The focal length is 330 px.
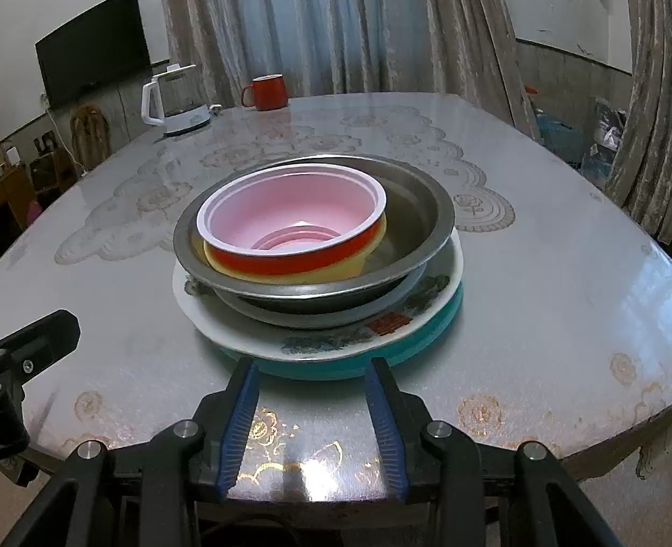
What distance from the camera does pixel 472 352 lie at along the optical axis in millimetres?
193

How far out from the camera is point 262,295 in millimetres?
142

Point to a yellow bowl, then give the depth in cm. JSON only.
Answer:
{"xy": [362, 259], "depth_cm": 17.7}

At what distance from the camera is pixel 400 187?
0.788 ft

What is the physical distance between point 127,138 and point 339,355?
8.296 ft

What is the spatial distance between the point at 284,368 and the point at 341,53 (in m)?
1.985

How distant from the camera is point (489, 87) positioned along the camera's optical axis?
1474mm

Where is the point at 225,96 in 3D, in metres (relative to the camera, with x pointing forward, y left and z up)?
(1.776, 0.667, 1.108)

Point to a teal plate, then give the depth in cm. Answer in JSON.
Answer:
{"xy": [405, 351], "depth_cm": 17.8}

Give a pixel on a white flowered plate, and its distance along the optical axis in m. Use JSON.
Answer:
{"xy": [319, 340], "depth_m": 0.166}

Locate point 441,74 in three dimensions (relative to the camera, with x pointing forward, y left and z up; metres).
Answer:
(1.600, -0.630, 1.138)

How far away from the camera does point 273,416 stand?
0.561 feet

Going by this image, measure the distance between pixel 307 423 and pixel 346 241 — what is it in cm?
9.9

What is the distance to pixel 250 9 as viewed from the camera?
1412 mm

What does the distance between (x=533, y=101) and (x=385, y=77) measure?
3.643 ft

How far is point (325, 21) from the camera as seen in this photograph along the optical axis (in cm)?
149.0

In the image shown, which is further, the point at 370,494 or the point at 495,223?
the point at 495,223

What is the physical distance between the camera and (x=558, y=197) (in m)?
0.344

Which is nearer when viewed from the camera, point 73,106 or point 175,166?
point 175,166
